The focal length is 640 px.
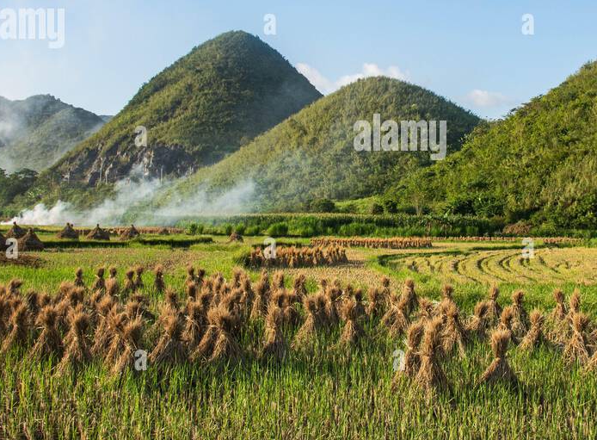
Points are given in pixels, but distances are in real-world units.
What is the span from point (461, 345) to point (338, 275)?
10681 mm

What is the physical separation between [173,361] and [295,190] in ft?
218

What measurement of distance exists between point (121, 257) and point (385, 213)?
27343 millimetres

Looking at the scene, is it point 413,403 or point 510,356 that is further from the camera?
point 510,356

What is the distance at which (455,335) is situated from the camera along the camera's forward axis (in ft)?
35.5

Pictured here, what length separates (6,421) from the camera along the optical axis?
27.3 ft

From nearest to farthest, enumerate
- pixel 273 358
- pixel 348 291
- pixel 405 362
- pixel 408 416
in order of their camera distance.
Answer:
pixel 408 416
pixel 405 362
pixel 273 358
pixel 348 291

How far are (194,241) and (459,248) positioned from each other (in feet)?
50.8

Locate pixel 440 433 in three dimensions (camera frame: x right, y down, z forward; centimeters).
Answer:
(158, 236, 709)

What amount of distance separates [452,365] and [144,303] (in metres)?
7.55

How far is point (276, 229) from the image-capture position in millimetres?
42446

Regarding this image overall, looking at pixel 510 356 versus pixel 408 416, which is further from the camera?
pixel 510 356

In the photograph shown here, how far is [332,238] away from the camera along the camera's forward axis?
38315mm

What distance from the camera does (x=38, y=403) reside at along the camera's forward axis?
8.88 m

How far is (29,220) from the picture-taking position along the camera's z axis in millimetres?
56028

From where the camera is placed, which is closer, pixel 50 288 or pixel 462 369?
pixel 462 369

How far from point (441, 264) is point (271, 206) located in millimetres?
51078

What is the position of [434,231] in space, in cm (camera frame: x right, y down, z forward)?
(897, 76, 4118)

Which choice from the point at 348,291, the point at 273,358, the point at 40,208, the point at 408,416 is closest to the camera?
the point at 408,416

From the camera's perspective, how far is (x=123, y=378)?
947 cm

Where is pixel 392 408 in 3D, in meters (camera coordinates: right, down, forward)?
(1.16, 2.28, 7.84)

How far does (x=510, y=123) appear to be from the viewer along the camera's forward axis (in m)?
69.9

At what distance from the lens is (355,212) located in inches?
2182
